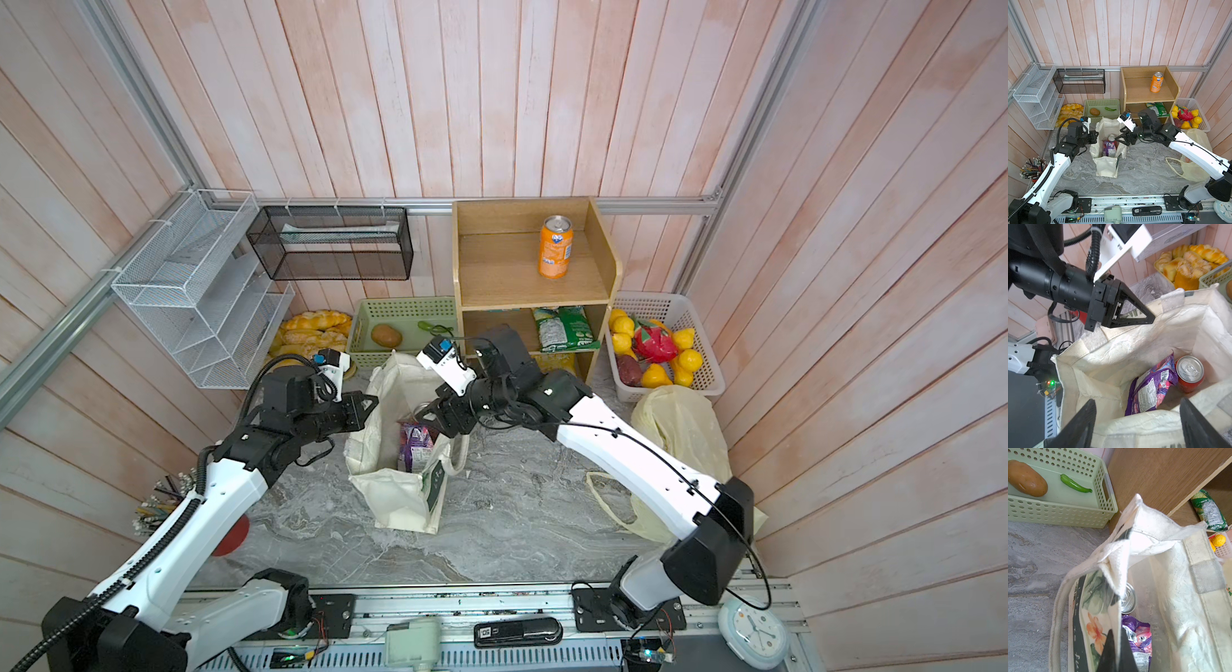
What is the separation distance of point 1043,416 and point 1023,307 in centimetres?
43.6

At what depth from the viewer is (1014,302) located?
23.10 inches

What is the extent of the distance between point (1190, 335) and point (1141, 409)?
18.4 cm

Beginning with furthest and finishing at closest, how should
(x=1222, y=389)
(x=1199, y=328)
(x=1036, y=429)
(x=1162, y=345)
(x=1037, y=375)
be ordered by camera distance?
1. (x=1036, y=429)
2. (x=1037, y=375)
3. (x=1162, y=345)
4. (x=1199, y=328)
5. (x=1222, y=389)

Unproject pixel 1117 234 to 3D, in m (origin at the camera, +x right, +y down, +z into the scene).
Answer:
(-0.002, -0.116, 0.152)

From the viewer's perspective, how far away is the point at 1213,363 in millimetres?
230

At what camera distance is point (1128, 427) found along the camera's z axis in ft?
0.541

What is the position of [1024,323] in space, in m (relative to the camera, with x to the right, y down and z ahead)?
(-0.446, -0.058, 0.668)

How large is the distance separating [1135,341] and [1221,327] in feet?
0.472

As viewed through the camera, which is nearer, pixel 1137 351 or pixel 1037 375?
pixel 1137 351

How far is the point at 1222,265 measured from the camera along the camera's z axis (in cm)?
38.2

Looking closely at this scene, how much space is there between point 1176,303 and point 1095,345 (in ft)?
0.516

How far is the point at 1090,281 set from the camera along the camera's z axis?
0.592ft

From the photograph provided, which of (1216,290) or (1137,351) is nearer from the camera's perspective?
(1216,290)

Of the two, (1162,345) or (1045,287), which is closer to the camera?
(1045,287)

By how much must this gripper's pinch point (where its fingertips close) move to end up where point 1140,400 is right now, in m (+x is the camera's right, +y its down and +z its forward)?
(0.035, 0.088, 0.189)

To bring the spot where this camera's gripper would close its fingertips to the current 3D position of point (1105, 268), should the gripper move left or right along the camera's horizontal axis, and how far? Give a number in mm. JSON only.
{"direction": "left", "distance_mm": 31}

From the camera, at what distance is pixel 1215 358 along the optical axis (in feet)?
0.724

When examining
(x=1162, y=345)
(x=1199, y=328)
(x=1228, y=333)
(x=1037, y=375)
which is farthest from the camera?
(x=1037, y=375)

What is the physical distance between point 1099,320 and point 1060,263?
0.263 feet

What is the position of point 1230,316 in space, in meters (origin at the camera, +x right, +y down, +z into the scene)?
(0.152, -0.025, 0.153)

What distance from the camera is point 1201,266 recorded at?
16.35 inches

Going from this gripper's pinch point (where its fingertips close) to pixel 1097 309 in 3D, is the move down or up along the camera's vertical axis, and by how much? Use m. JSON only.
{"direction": "up", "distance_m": 0.080}

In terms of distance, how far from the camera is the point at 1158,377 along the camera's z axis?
10.19 inches

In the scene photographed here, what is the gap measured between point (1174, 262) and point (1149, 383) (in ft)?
1.628

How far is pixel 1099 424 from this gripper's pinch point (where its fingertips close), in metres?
0.118

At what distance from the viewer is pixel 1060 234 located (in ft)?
0.499
